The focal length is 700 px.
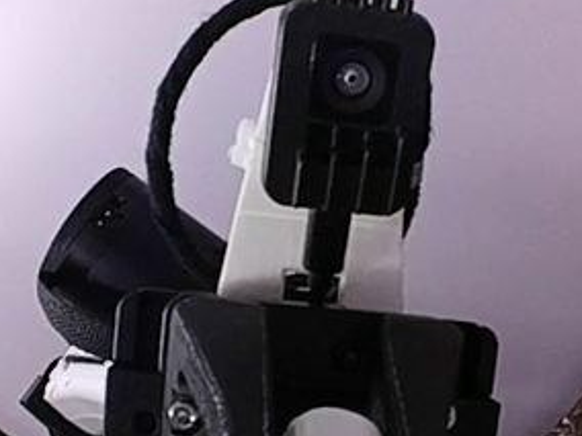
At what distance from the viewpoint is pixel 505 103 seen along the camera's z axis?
0.619 m

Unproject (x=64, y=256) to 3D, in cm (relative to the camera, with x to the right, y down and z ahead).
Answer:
(-8.2, 1.3, 24.5)

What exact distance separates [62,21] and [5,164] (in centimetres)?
13.9

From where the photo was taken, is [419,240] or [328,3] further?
[419,240]

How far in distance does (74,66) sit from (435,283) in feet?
1.260

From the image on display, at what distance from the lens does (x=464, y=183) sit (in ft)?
2.064

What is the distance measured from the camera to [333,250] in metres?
0.177

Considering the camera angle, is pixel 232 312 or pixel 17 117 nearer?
pixel 232 312

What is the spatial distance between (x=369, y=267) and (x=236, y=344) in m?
0.053

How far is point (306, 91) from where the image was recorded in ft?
0.527

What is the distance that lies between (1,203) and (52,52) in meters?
0.145

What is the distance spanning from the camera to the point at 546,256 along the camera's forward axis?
25.34 inches

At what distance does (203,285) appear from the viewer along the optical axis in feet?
0.805

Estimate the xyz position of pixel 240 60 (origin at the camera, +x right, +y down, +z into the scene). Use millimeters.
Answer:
(-44, -137, 600)

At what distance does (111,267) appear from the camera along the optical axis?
0.244 metres

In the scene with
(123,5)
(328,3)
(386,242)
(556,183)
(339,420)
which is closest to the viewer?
(339,420)

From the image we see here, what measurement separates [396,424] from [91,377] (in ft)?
1.015

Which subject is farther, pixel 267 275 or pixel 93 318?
pixel 93 318

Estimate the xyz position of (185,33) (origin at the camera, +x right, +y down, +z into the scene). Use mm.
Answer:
(-93, -161, 597)

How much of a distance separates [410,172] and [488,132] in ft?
1.599

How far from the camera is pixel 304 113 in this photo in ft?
0.532

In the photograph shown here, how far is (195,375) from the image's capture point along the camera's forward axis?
141 mm

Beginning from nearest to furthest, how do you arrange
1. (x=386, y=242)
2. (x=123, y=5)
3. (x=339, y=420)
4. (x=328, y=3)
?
(x=339, y=420) < (x=328, y=3) < (x=386, y=242) < (x=123, y=5)
